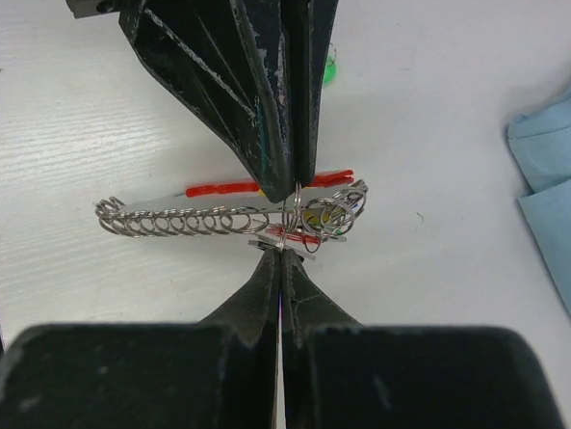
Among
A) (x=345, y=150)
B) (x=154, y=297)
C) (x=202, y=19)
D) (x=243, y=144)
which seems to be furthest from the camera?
(x=345, y=150)

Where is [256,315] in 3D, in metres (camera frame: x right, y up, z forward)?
(-0.006, -0.022, 0.083)

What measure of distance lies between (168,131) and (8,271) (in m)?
0.133

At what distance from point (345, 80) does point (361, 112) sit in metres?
0.028

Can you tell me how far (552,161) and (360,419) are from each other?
1.137ft

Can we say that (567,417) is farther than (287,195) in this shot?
Yes

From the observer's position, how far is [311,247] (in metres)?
0.280

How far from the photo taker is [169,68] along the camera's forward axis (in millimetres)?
139

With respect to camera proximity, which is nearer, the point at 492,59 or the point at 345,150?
the point at 345,150

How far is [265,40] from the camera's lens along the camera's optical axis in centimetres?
10.6

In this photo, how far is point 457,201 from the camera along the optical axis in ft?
1.032

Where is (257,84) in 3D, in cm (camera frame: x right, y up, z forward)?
(-0.8, 3.9, 11.3)

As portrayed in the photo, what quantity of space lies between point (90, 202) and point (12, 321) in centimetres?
8.5

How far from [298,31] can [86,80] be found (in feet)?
0.622

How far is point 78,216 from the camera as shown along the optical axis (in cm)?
24.2

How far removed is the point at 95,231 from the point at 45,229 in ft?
0.097

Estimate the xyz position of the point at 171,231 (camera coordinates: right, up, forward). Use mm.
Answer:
(-72, -11, 240)

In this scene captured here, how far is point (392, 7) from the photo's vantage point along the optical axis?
0.307 m

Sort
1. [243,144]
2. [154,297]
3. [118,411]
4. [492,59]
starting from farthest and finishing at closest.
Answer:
[492,59] → [154,297] → [243,144] → [118,411]

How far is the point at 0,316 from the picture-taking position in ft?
0.751

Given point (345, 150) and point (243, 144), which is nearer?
point (243, 144)

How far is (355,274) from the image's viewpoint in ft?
0.947

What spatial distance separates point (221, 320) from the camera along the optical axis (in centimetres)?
7.9
